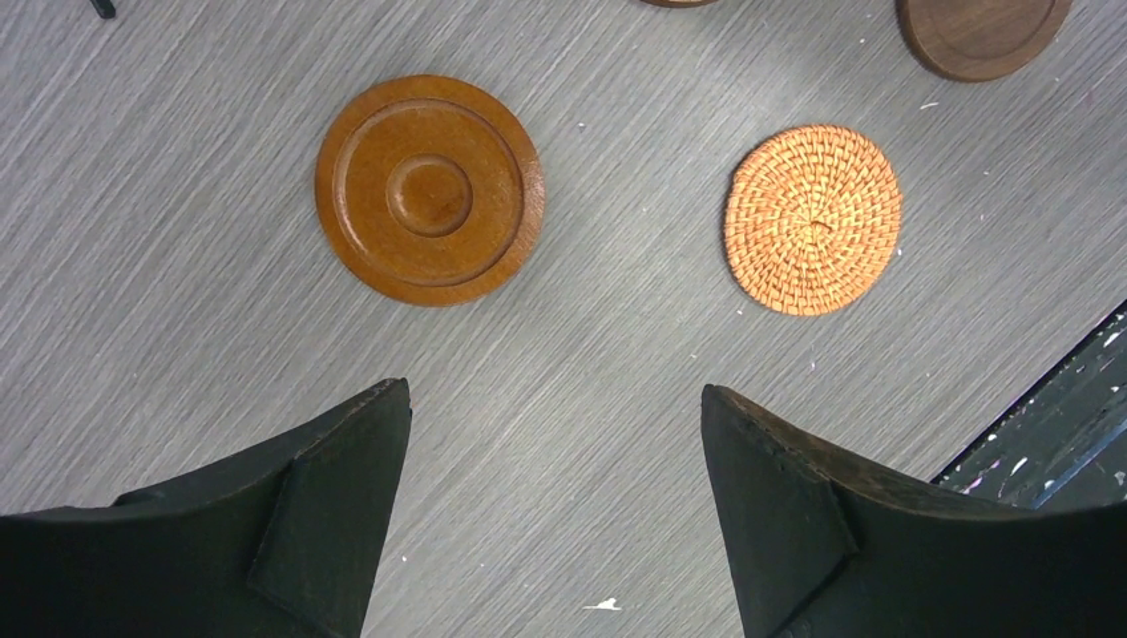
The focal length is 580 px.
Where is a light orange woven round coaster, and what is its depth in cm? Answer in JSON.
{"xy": [811, 222], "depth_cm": 30.0}
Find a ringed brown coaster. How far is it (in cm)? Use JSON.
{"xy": [428, 165], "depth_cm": 27.5}
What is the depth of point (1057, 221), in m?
0.319
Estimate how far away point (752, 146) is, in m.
0.294
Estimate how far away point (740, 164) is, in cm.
29.5
